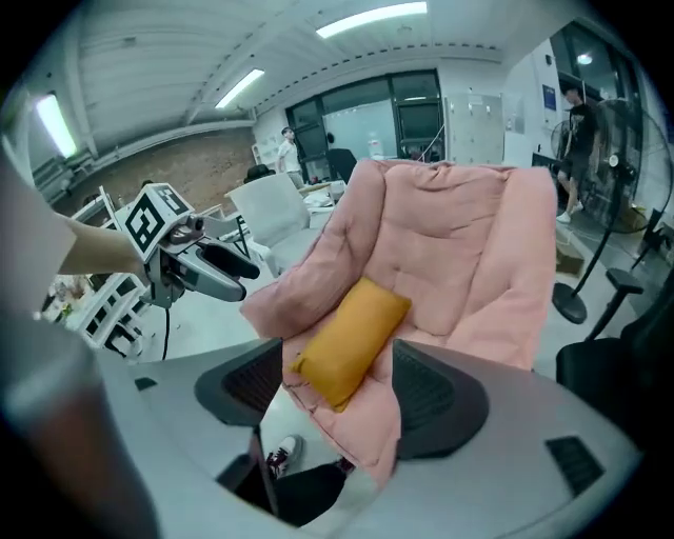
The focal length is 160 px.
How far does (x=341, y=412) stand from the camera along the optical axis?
29.8 centimetres

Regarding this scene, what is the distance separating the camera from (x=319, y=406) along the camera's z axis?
1.059 ft

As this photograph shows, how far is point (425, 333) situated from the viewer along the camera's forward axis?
0.408 metres

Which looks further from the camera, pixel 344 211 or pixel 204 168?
pixel 204 168

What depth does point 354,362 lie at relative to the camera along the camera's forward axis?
1.132 ft

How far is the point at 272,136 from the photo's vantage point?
3153 millimetres

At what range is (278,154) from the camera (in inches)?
128.60

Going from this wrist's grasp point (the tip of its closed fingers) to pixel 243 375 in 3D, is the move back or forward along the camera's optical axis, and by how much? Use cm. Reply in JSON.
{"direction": "back", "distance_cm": 5.3}

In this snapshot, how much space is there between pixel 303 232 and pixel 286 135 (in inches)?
143.05

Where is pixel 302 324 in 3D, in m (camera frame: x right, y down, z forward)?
(-0.114, 0.183, 0.459)

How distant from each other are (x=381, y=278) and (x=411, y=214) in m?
0.238

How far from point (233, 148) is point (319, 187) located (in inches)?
137.38

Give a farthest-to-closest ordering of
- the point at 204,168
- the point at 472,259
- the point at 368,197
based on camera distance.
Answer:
the point at 204,168 → the point at 368,197 → the point at 472,259

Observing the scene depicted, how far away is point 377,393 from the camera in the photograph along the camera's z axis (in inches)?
12.29

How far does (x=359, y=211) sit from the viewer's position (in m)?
0.536

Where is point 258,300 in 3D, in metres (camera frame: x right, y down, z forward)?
(-0.232, 0.102, 0.417)

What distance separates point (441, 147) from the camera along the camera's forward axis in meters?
2.326

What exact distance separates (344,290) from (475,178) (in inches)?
20.10

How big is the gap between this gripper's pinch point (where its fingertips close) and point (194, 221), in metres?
0.245

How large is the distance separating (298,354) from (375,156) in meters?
3.286

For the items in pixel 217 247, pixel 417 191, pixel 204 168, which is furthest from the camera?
pixel 204 168

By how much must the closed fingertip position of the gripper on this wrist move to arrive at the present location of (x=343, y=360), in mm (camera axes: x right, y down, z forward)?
(15, 175, 238)

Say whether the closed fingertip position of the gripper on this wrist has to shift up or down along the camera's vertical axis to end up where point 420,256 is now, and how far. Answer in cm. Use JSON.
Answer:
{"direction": "up", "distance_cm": 8.0}

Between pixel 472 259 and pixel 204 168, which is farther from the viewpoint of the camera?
pixel 204 168

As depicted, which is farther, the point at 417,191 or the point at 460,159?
the point at 460,159

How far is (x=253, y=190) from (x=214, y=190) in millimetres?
3269

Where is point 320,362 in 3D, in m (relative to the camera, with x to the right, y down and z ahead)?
(-0.047, 0.236, 0.346)
